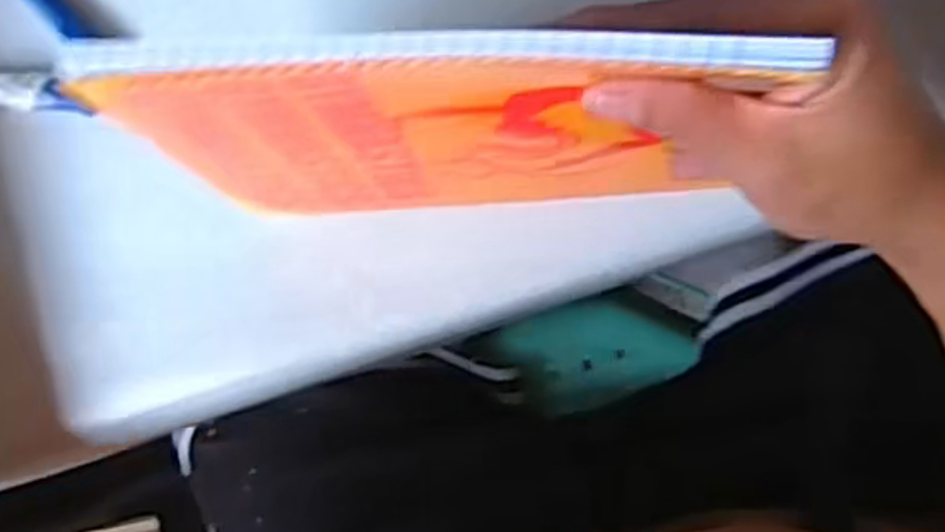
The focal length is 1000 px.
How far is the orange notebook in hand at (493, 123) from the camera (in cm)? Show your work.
Edge pixels: (63, 89), (835, 55)
Real size: about 25.1 cm
Size in the image = sqrt((835 - 63)^2 + (89 - 55)^2) = 773 px
Distance = focal length * real size / size in the image = 1000 * 25.1 / 773 = 32.5 cm
